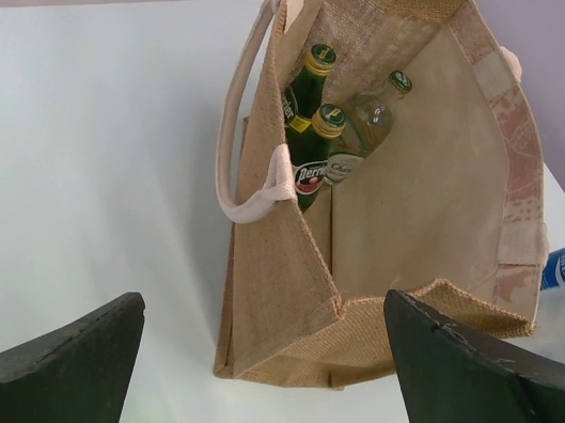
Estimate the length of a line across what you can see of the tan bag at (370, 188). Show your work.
True span ≈ 26.4 cm
Edges: (217, 187), (542, 191)
Apparent span = sqrt((542 - 217)^2 + (191 - 187)^2) = 325 px
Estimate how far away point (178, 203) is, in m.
0.49
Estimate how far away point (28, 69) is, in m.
0.50
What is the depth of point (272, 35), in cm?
28.5
